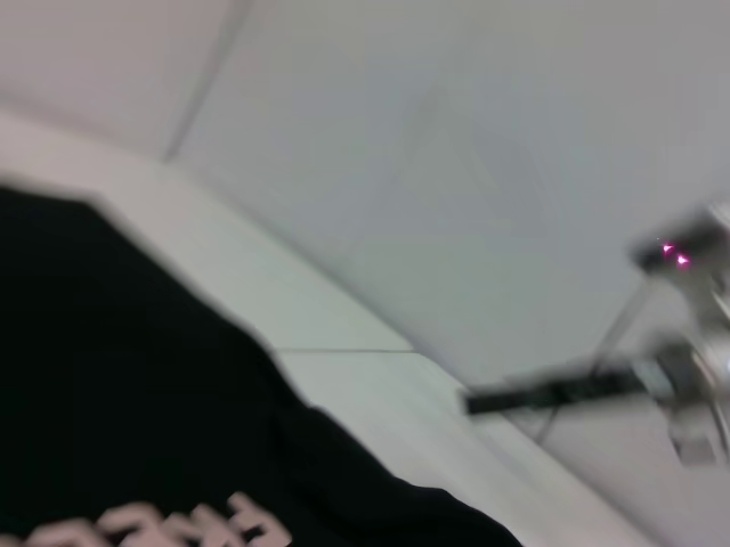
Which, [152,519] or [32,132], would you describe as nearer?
[152,519]

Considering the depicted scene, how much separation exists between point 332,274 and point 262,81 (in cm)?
33.4

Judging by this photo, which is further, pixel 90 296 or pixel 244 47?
pixel 244 47

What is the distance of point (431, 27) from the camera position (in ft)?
3.256

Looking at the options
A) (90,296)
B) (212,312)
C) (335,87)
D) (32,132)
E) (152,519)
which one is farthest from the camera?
(335,87)

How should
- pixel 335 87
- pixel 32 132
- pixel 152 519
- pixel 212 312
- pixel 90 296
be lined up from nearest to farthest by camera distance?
pixel 152 519 < pixel 90 296 < pixel 212 312 < pixel 32 132 < pixel 335 87

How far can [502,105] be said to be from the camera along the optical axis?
3.102 ft

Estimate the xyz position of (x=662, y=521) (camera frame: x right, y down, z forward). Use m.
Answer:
(0.363, 0.291, 0.836)

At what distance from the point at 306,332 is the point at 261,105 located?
0.490 m

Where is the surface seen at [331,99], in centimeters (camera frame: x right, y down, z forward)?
(-3.9, -27.3, 106.3)

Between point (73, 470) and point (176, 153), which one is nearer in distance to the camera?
point (73, 470)

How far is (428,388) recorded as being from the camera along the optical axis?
844 millimetres

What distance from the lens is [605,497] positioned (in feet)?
2.828

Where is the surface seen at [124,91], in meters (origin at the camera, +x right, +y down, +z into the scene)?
(-0.352, -0.283, 1.064)

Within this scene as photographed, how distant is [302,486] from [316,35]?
793 millimetres

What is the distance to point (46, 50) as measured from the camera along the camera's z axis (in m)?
0.948

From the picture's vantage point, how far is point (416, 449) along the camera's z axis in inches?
25.74

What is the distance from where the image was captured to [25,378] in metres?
0.411

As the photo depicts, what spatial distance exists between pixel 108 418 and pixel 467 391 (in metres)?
0.595

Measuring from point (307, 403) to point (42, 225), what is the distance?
0.288 meters

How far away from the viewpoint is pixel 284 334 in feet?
2.383

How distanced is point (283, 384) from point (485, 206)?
0.469 meters

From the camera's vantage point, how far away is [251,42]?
44.12 inches
